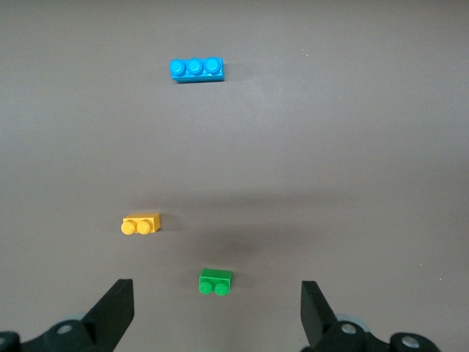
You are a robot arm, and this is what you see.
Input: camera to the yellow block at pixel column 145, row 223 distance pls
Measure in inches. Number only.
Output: 21.6
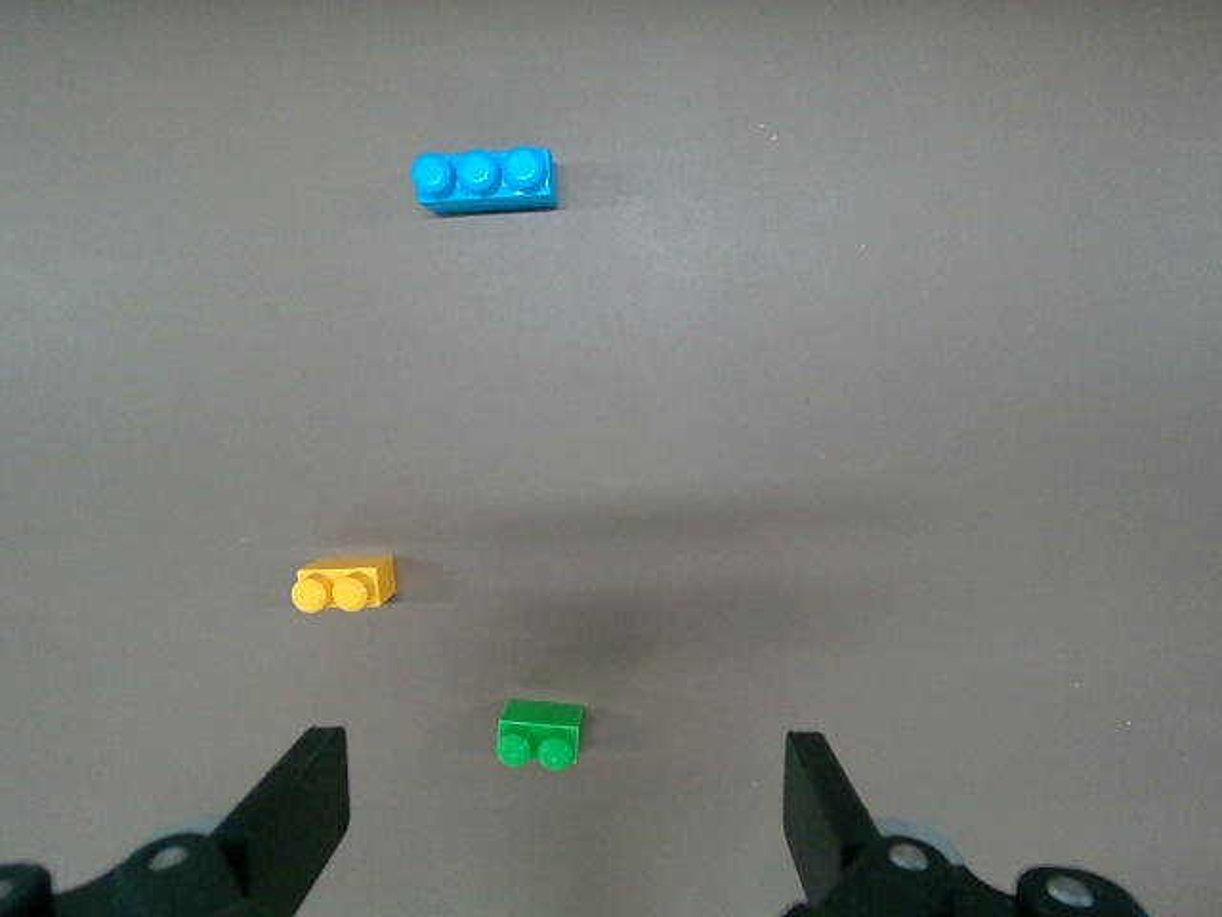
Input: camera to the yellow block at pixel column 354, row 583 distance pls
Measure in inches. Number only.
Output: 21.5
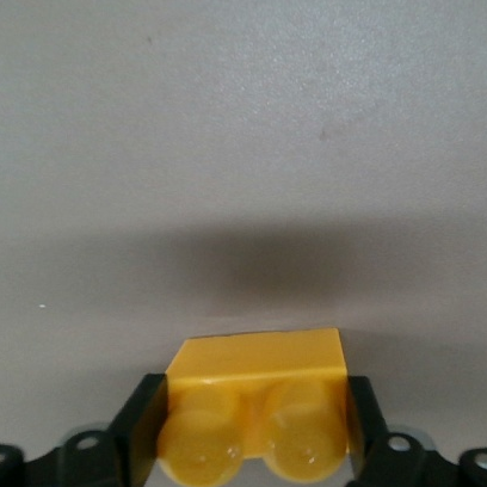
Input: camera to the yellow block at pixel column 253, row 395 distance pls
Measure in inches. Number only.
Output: 5.8
